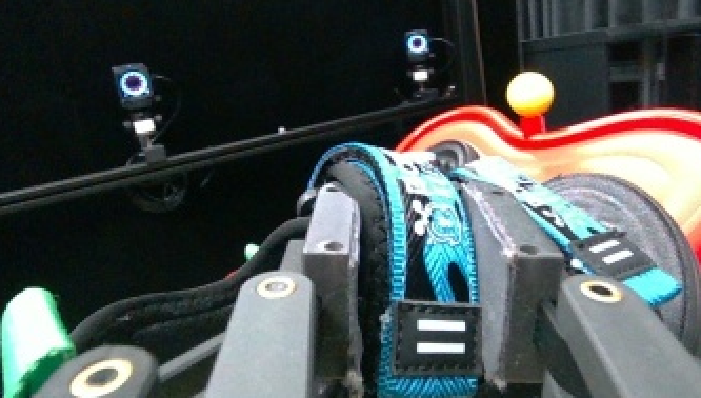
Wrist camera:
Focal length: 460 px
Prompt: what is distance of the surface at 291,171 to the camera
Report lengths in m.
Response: 1.318 meters.

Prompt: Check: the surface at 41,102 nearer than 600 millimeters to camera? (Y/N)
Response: N.

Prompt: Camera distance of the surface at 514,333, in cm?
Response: 8.0 centimeters.

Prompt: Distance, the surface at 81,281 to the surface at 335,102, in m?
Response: 0.803 meters.

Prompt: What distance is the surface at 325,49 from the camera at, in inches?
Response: 51.5 inches.

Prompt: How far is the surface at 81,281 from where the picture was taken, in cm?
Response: 110.4 centimeters.

